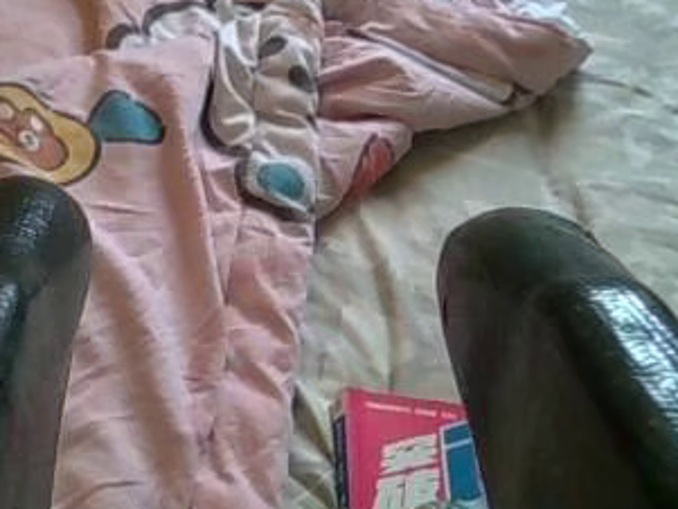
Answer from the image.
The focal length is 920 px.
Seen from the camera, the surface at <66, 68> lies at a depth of 0.536 metres.
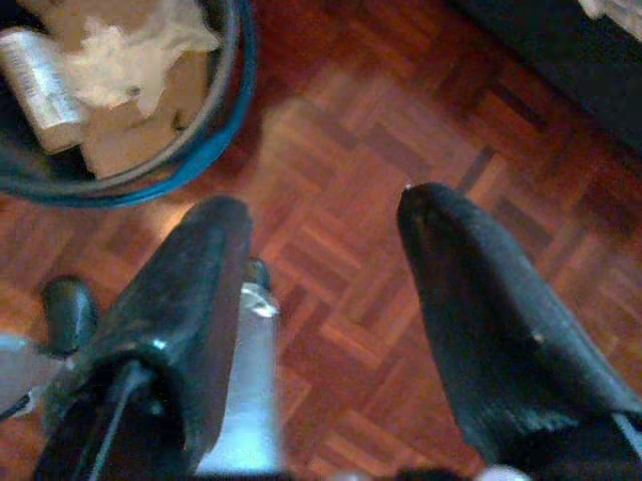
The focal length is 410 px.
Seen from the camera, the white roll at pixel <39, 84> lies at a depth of 0.457 metres.
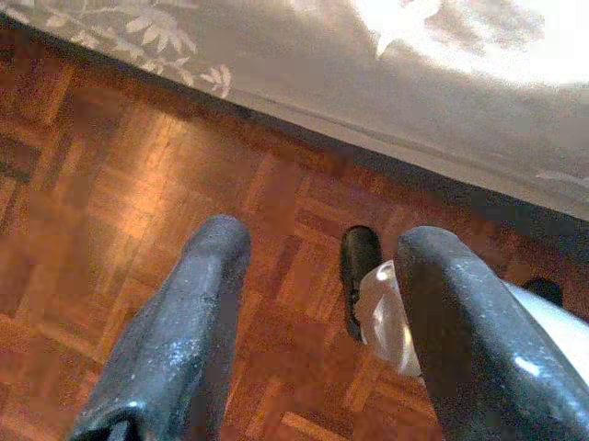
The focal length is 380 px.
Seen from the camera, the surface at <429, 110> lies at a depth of 0.322 metres.
